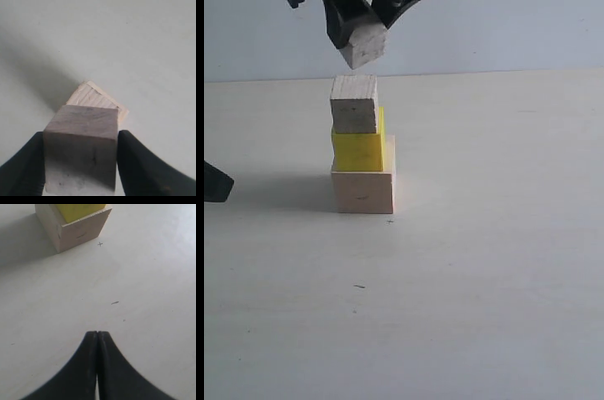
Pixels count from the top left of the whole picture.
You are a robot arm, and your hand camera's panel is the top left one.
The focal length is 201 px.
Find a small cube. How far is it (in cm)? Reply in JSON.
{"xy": [81, 154], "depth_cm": 10.0}
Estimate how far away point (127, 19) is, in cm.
41.9
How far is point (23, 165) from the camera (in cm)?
8.1
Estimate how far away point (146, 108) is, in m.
0.383
